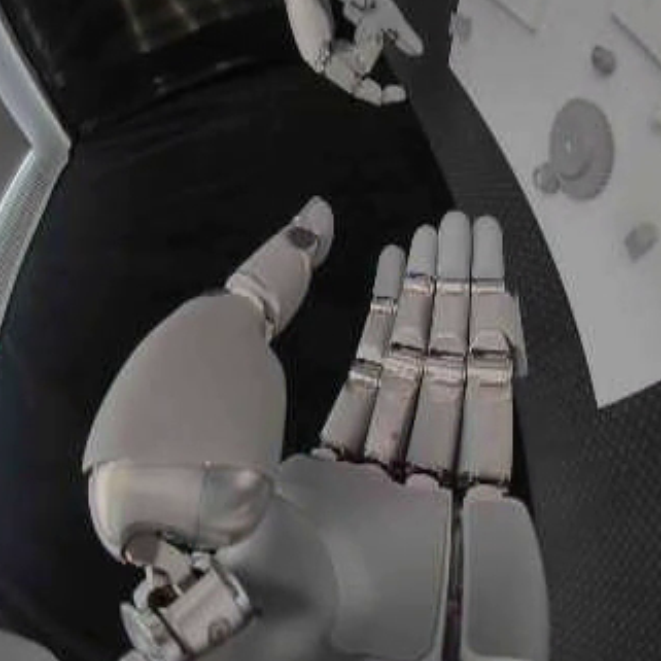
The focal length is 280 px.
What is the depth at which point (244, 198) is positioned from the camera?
80.1cm

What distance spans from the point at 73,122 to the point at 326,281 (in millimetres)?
1716

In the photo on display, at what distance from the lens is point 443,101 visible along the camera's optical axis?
355mm

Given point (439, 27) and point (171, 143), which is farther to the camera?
point (171, 143)

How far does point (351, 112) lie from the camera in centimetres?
93.0

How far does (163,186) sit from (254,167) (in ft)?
1.18

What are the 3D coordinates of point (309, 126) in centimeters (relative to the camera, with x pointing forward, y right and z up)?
(91.0, -6.7, 60.1)

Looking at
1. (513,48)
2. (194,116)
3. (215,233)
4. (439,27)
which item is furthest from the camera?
(194,116)

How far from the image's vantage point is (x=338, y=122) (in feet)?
2.99

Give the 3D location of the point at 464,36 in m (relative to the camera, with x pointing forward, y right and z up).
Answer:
(0.246, 0.177, 0.285)

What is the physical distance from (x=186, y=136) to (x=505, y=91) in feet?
3.83

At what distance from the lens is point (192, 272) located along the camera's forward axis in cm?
71.5

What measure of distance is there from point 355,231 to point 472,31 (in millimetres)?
531

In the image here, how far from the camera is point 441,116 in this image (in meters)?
0.38

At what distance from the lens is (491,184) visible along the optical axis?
0.29m

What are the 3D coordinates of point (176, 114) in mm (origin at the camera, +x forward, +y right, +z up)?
(1022, -727, 820)

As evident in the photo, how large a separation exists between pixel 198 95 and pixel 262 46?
0.37 meters

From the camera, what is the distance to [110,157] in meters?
0.96

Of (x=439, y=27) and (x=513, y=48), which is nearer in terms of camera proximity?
(x=513, y=48)

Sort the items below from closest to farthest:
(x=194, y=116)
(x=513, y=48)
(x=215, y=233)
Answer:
(x=513, y=48), (x=215, y=233), (x=194, y=116)

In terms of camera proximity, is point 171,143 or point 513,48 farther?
point 171,143

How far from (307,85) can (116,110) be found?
108.9cm

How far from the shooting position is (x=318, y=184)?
80.8 centimetres
